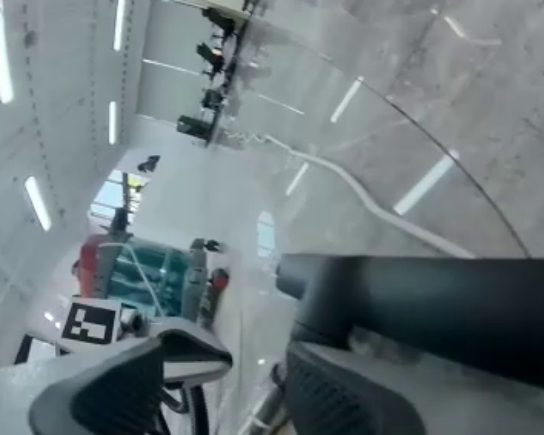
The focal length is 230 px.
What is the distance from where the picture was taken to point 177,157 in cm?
242.7

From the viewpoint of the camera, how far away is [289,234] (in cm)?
34.7

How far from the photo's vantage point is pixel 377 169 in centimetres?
21.5

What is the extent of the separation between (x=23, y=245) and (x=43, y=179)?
4.179 feet

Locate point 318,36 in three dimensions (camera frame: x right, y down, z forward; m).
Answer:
(0.110, -0.370, 0.419)

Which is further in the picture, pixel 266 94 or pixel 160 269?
pixel 266 94

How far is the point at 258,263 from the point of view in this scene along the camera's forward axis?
426mm

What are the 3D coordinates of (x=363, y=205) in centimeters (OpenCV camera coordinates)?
(8.7, -1.2, 22.1)

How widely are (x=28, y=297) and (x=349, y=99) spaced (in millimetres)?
5567

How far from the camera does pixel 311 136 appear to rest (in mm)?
361

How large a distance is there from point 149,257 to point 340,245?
55.9 centimetres

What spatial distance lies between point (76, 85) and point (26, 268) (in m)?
3.667

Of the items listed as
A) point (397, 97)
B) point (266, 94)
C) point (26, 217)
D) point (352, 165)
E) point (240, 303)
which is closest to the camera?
point (397, 97)

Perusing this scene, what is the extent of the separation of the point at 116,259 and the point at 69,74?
469.6cm

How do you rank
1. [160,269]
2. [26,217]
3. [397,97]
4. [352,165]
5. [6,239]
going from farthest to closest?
1. [26,217]
2. [6,239]
3. [160,269]
4. [352,165]
5. [397,97]

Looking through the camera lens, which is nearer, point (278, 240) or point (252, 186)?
point (278, 240)

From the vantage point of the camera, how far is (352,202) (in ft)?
0.778

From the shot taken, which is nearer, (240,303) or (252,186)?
(240,303)

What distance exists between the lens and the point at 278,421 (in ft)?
0.656

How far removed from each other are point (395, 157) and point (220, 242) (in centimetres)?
71.6

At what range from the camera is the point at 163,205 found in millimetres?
1895

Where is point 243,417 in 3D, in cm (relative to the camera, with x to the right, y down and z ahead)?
(-3.1, 31.6, 29.4)

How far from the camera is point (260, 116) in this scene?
74.5cm
